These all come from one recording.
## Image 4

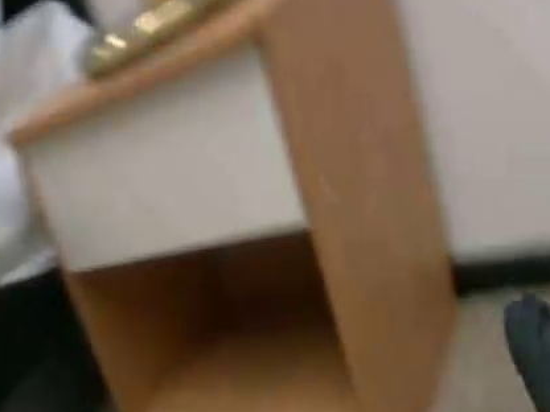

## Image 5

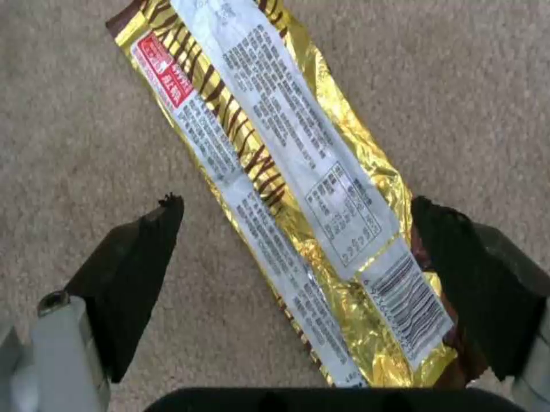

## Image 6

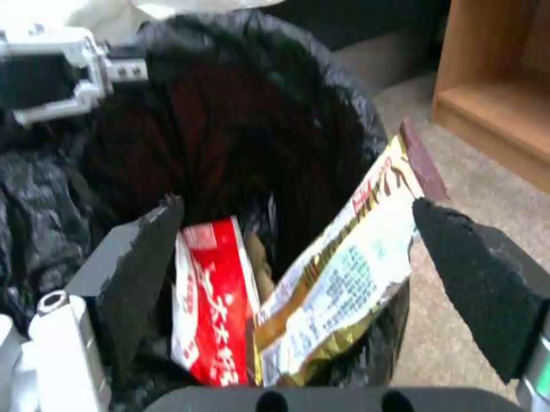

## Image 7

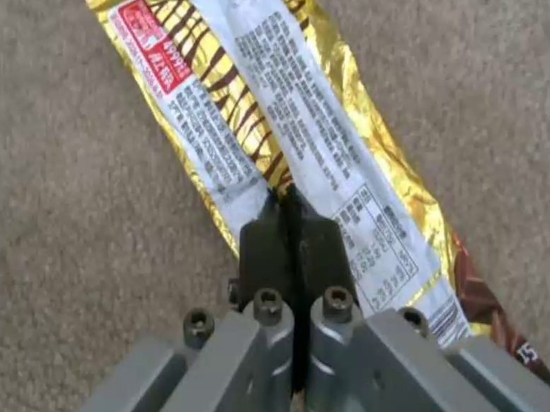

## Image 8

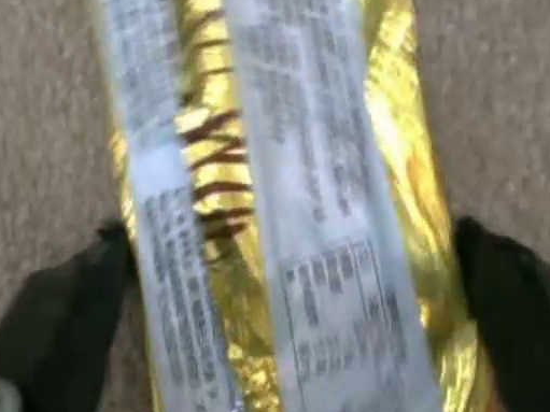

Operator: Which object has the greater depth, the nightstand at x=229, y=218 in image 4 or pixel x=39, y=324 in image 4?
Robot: Pixel x=39, y=324 in image 4 lies farther out.
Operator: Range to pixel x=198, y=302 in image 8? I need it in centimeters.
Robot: Somewhere near 10.5 centimetres.
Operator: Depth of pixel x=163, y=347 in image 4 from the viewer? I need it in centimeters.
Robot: Approximately 99.1 centimetres.
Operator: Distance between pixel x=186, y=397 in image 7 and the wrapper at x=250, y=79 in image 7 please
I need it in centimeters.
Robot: It comes to 9.6 centimetres.
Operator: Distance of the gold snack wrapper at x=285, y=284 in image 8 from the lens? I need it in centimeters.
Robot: It's 10.4 centimetres away.
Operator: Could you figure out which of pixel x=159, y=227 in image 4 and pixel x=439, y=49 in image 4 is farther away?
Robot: Pixel x=439, y=49 in image 4 is the farther one.
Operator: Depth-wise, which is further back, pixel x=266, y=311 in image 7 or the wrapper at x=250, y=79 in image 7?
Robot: The wrapper at x=250, y=79 in image 7 is the more distant one.
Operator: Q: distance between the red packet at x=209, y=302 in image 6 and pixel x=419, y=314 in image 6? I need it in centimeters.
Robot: It comes to 35.2 centimetres.
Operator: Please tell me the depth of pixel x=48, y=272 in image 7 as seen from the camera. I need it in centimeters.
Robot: Looks like 13.3 centimetres.
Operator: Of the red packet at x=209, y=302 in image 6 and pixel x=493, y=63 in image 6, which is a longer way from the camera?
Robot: Pixel x=493, y=63 in image 6.
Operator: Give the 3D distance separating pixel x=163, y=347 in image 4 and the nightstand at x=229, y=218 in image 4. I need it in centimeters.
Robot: Just about 35.4 centimetres.
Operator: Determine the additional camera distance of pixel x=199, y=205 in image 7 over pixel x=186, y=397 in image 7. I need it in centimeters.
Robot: 7.4 centimetres.
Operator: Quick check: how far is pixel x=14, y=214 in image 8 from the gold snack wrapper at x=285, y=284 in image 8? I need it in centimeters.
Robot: About 6.7 centimetres, straight-line.
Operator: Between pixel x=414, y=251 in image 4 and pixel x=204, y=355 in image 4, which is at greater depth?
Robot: That would be pixel x=204, y=355 in image 4.
